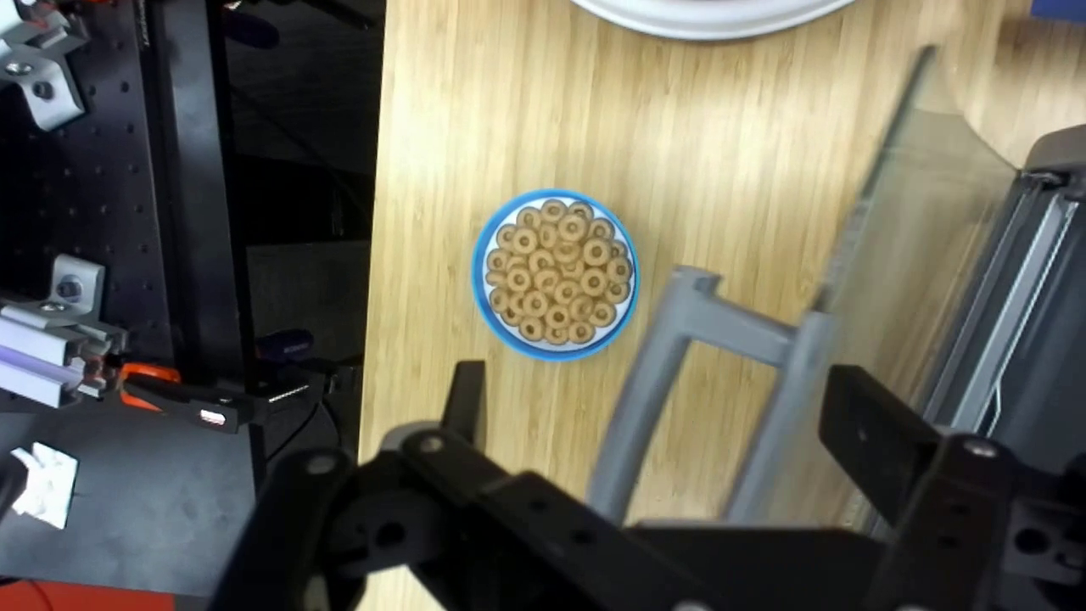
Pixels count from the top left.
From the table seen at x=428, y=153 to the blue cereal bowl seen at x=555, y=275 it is 0.13 m.
